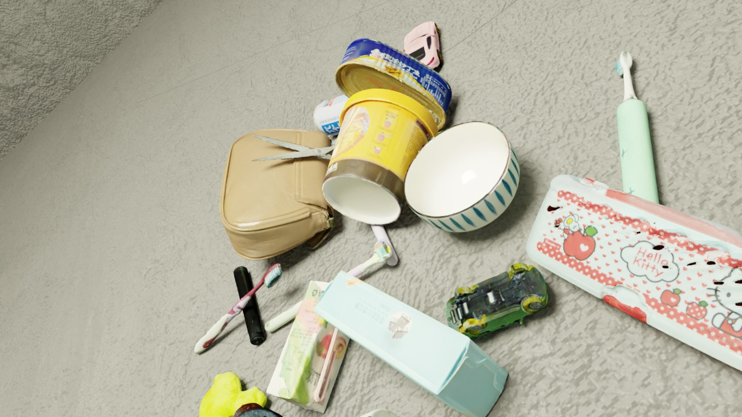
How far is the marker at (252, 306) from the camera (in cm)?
68.2
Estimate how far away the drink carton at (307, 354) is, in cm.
54.5
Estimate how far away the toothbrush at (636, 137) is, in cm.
48.4
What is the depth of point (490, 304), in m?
0.442
